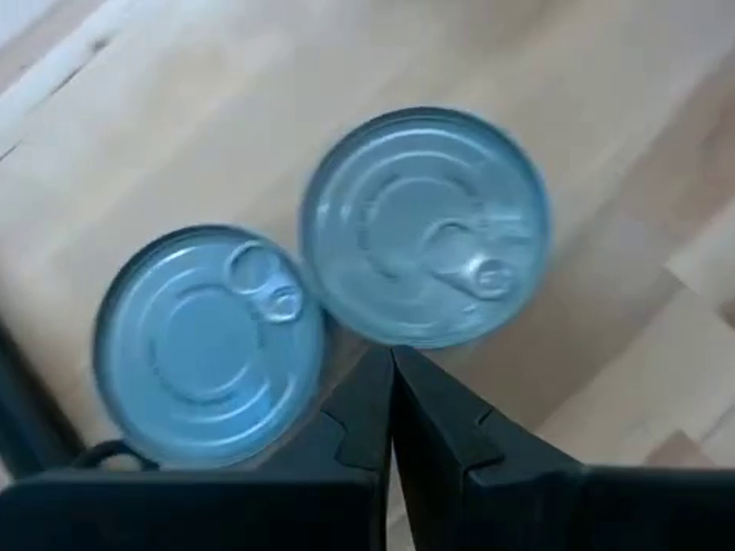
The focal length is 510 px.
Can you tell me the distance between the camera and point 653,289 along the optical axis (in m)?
0.194

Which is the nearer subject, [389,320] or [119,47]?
[389,320]

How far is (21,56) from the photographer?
24.2 cm

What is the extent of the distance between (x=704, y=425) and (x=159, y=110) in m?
0.256

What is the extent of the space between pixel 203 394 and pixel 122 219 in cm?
9.9

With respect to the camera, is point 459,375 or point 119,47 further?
point 119,47

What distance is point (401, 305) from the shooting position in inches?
6.64

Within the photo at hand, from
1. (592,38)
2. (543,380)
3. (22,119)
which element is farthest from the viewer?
(22,119)

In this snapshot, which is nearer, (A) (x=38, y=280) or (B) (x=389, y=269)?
(B) (x=389, y=269)

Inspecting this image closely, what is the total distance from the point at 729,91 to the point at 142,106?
248 mm

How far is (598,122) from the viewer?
0.207 meters

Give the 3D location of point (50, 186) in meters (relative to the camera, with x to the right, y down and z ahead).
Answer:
(-0.147, -0.041, 0.228)

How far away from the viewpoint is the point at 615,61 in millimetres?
211

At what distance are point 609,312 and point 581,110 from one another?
0.272 ft

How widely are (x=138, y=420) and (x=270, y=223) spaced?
93 mm

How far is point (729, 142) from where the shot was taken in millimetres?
201

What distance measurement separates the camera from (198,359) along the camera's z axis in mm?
172

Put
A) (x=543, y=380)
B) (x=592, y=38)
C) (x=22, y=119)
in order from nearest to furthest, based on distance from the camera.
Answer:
(x=543, y=380), (x=592, y=38), (x=22, y=119)

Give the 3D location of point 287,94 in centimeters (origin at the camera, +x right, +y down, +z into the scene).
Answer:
(-3.6, -8.0, 22.4)

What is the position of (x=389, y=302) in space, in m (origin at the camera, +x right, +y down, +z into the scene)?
(0.007, 0.009, 0.169)

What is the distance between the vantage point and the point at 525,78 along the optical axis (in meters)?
0.214

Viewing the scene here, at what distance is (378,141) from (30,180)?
6.67 inches

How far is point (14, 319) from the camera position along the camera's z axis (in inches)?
8.61
